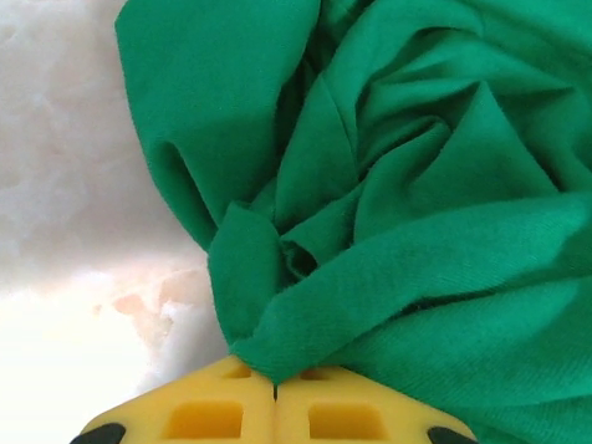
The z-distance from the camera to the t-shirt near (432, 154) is 14.6 centimetres.
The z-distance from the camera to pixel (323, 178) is 13.7 centimetres.
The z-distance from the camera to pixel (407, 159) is 14.1 centimetres.
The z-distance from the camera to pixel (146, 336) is 17.0 centimetres.
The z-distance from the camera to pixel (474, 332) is 8.6 centimetres.
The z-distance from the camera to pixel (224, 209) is 14.2 centimetres.
